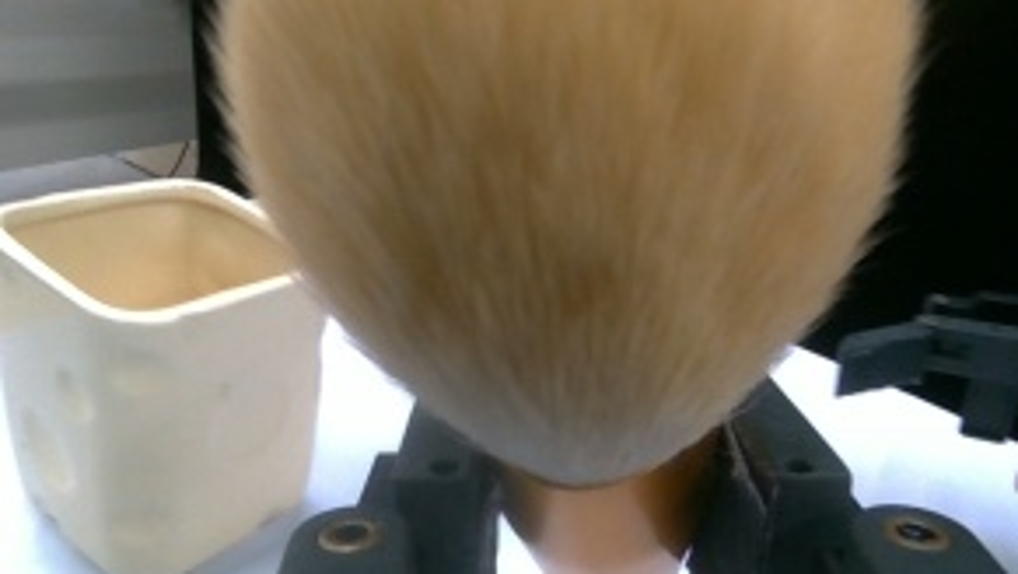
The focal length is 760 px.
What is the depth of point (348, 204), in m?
0.05
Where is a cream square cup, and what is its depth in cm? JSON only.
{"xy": [159, 320], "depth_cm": 19.8}
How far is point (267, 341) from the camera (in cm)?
23.1
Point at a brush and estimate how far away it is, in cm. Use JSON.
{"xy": [564, 131], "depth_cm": 4.8}
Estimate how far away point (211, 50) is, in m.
1.28
